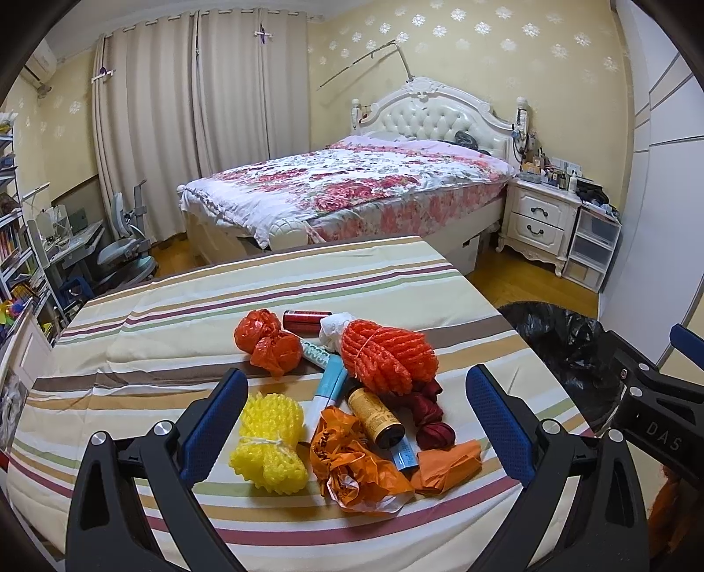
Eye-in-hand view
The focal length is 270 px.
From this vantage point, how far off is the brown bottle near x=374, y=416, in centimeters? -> approximately 17.9cm
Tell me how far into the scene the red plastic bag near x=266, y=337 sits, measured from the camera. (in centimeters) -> approximately 25.0cm
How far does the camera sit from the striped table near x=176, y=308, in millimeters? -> approximately 351mm
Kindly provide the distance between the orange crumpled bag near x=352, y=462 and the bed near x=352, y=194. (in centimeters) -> approximately 76.7cm
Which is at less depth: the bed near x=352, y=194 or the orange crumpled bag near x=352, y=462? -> the orange crumpled bag
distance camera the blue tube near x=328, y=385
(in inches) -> approximately 9.0in
